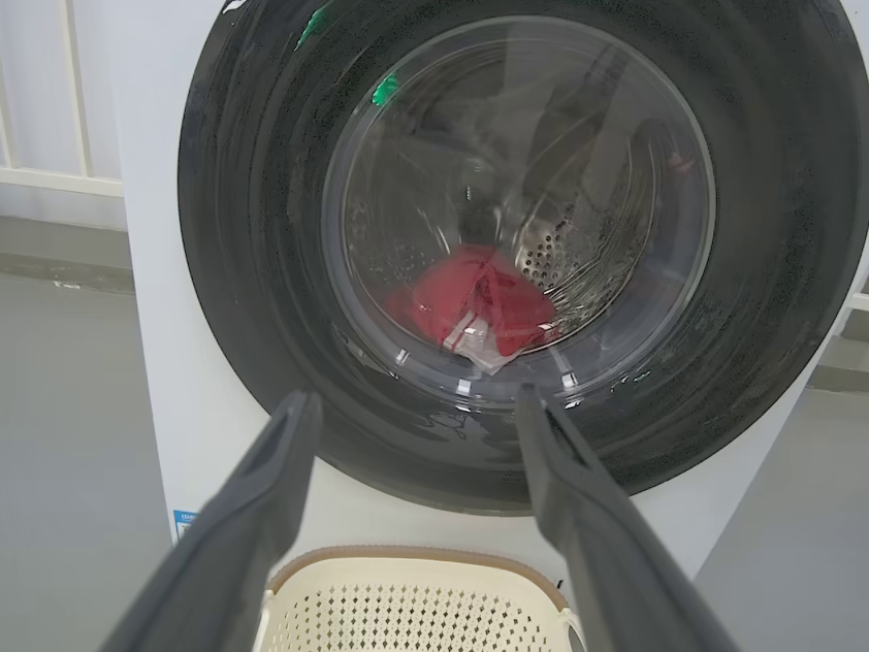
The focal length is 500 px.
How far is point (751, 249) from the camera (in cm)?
34.7
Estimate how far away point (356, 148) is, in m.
0.368
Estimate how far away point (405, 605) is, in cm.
50.4
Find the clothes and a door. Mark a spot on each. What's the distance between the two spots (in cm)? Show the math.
Clothes: pixel (475, 308), depth ~ 49.3 cm
Door: pixel (248, 213), depth ~ 34.7 cm
Difference in the image plane ~ 18.1 cm
Depth difference = 49.3 - 34.7 = 14.6 cm
Total distance = sqrt(difference in the image plane**2 + depth difference**2) = sqrt(18.1**2 + 14.6**2) = 23.3 cm
